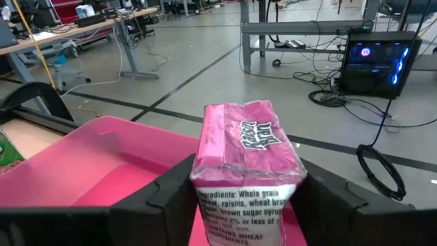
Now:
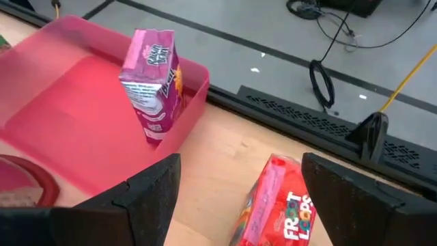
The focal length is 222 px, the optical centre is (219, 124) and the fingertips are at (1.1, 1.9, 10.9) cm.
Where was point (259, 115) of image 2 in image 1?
out of view
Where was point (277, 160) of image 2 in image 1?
out of view
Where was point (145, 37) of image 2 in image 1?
[227, 111]
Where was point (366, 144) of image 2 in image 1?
out of view
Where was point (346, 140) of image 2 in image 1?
out of view
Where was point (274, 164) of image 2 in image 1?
out of view
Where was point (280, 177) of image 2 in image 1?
out of view
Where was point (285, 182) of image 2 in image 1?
out of view
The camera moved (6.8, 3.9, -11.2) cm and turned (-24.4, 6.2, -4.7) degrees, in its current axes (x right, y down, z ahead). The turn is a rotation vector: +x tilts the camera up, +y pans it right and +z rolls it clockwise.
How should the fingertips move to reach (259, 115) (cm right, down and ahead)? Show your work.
Match in image 1: out of view, so can't triangulate
Estimated depth: about 29.7 cm
Right of the camera = (x - centre x) * depth / focal length = (259 - 219) * 29.7 / 222 = 5.4 cm
Down from the camera = (y - centre y) * depth / focal length = (115 - 124) * 29.7 / 222 = -1.2 cm
From the fingertips = (right, down, depth) - fingertips = (5.4, -1.2, 29.7) - (1.1, 1.9, 10.9) = (4.3, -3.1, 18.8) cm
Would the fingertips close on that exact spot? no
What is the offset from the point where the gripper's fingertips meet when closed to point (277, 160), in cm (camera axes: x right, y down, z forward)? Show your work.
Match in image 1: out of view, so can't triangulate
Estimated depth: about 15.8 cm
Right of the camera = (x - centre x) * depth / focal length = (277 - 219) * 15.8 / 222 = 4.1 cm
Down from the camera = (y - centre y) * depth / focal length = (160 - 124) * 15.8 / 222 = 2.6 cm
From the fingertips = (right, down, depth) - fingertips = (4.1, 2.6, 15.8) - (1.1, 1.9, 10.9) = (3.0, 0.7, 4.9) cm
Would the fingertips close on that exact spot? no
